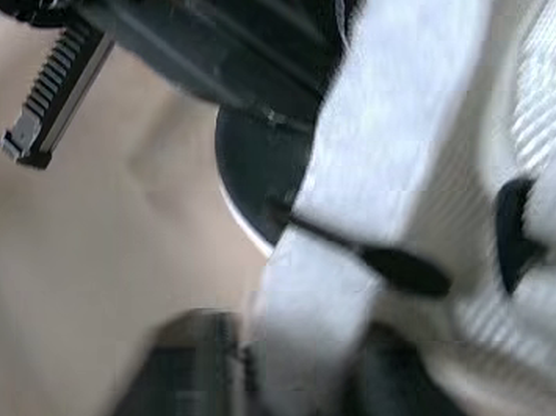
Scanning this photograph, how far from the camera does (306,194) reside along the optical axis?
8.7 cm

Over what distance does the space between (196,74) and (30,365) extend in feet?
0.345

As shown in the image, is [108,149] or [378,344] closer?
[378,344]

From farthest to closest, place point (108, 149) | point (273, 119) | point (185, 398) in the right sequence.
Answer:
1. point (108, 149)
2. point (273, 119)
3. point (185, 398)

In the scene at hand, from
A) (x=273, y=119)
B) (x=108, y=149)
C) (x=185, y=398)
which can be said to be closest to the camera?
(x=185, y=398)

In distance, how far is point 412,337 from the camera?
83 millimetres

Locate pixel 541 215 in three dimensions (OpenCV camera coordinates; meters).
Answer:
(0.030, 0.001, 0.074)

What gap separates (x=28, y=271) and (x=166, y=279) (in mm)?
58

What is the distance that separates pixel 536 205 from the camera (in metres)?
0.075

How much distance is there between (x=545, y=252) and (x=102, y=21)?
3.97 inches

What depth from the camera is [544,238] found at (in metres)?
0.074

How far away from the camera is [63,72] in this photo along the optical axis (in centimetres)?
16.3

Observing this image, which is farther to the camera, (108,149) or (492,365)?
(108,149)

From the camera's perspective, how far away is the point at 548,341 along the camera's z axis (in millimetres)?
75

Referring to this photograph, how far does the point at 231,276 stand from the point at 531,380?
0.079 m

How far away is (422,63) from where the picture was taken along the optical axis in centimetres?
8.5

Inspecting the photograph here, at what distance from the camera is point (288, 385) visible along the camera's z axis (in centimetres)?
7.9

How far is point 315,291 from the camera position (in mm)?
82

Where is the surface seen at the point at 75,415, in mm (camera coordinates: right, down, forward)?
(-54, 56, 156)

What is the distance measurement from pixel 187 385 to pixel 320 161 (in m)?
0.037

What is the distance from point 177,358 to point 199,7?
78 mm

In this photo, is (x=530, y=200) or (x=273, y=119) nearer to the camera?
(x=530, y=200)

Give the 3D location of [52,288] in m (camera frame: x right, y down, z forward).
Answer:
(-0.068, 0.024, 0.177)
